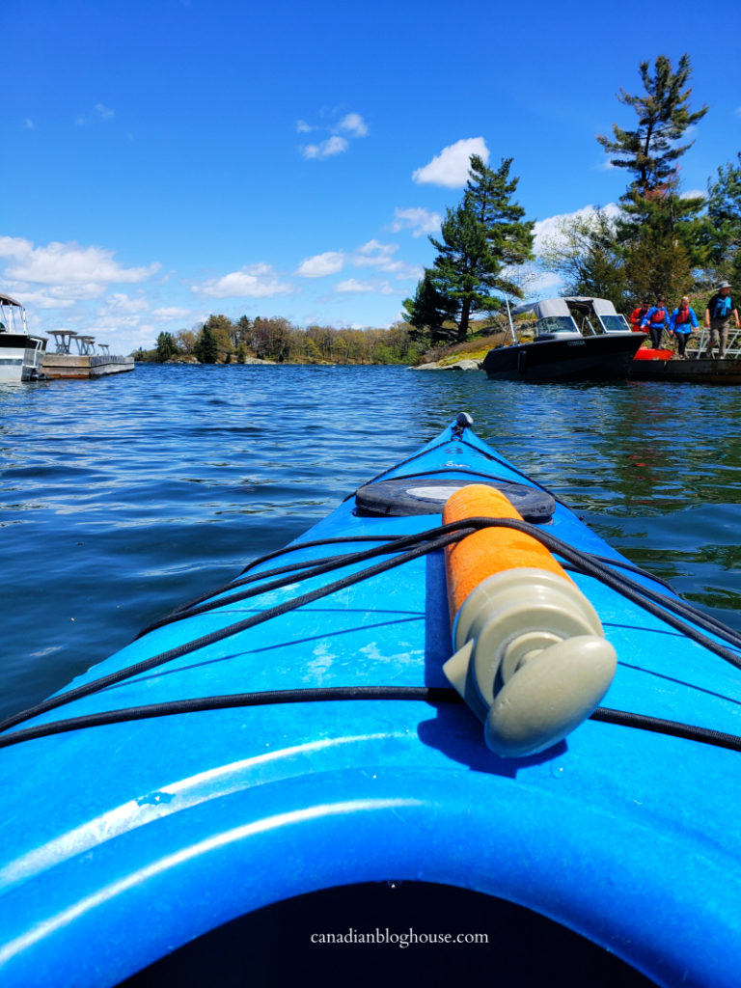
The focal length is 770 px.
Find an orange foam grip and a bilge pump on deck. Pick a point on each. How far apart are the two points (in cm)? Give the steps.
Orange foam grip: pixel (487, 543), depth: about 71.7 cm
Bilge pump on deck: pixel (520, 632), depth: about 66.9 cm
Offset across the image: about 7.7 cm
Depth offset = 71.7 - 66.9 = 4.8 cm
Distance = sqrt(offset across the image^2 + depth offset^2) = sqrt(7.7^2 + 4.8^2) = 9.1 cm
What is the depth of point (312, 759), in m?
0.68
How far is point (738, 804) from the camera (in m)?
0.68
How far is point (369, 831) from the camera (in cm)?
66.7
